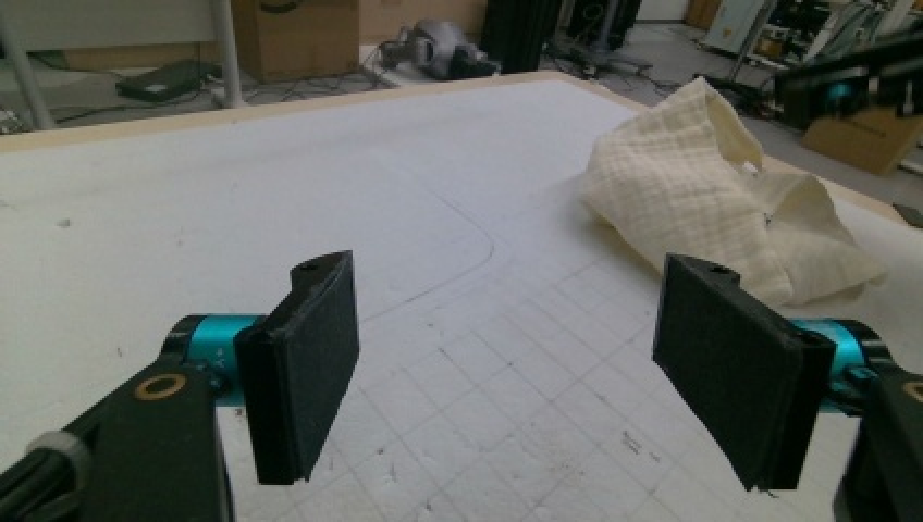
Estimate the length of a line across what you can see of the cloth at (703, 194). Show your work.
Actual size ≈ 15.9 cm
Edges: (622, 124), (821, 296)
Size in pixels = sqrt((821 - 622)^2 + (296 - 124)^2) = 263 px
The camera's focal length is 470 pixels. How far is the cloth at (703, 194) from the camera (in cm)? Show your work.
Distance from the camera = focal length * actual size / size in pixels = 470 * 15.9 / 263 = 28.4 cm
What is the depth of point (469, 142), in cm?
39.8
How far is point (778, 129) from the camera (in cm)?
274.0
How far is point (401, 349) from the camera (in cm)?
20.4
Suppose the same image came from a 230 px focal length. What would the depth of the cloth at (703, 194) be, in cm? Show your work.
Distance from the camera = focal length * actual size / size in pixels = 230 * 15.9 / 263 = 13.9 cm
